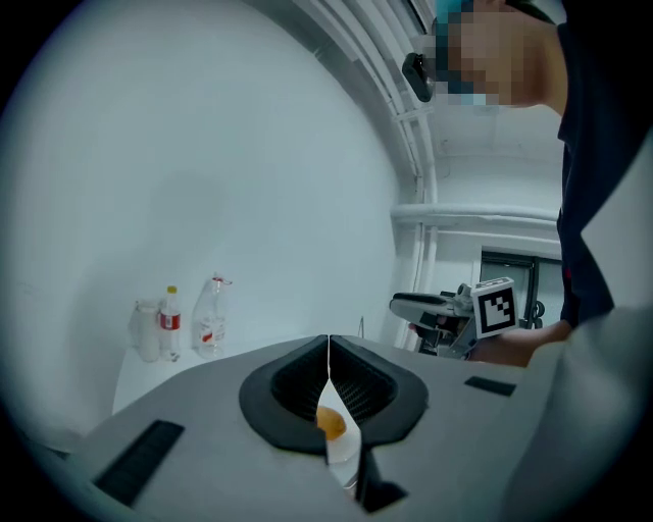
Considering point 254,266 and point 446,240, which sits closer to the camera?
point 254,266

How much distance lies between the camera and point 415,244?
1835 millimetres

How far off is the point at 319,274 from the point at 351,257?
36.9 cm

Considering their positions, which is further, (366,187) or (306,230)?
(366,187)

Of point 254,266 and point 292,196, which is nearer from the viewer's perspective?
point 254,266

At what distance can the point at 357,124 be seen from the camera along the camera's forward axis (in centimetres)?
112.5

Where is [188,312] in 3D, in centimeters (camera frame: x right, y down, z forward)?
(-49.2, 18.7, 41.4)

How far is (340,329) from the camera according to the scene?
1.183 m

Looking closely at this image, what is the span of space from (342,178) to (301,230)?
53.9 centimetres

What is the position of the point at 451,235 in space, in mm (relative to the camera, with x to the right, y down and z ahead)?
(1627, -324, 1711)

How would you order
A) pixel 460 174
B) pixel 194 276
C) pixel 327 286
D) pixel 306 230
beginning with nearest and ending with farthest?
pixel 194 276 < pixel 306 230 < pixel 327 286 < pixel 460 174

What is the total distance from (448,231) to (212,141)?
2.428 m

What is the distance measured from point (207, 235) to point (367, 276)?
51.75 inches

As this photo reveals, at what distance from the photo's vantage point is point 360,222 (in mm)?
1269

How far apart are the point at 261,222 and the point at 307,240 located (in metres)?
0.281

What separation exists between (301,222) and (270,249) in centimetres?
22.6

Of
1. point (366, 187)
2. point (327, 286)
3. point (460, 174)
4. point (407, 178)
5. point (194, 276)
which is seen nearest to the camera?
point (194, 276)

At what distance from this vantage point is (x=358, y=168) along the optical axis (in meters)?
1.180

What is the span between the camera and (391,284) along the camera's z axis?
2053 mm

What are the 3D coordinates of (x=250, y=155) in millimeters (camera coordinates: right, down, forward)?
(-330, -441, 537)

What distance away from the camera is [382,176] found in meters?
1.555

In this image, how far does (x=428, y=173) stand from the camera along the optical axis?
1.626 m

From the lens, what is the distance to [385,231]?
1.718m
